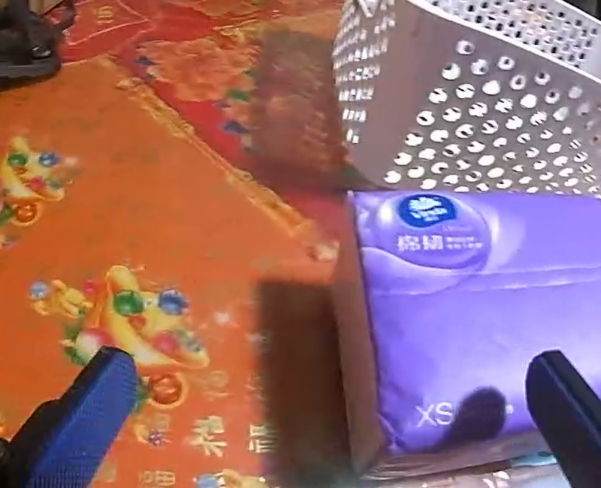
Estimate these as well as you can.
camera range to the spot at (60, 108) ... 25.9 centimeters
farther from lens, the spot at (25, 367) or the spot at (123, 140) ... the spot at (123, 140)
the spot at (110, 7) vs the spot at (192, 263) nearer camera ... the spot at (192, 263)
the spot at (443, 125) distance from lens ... 22.4 centimeters
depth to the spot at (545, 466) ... 18.2 centimeters
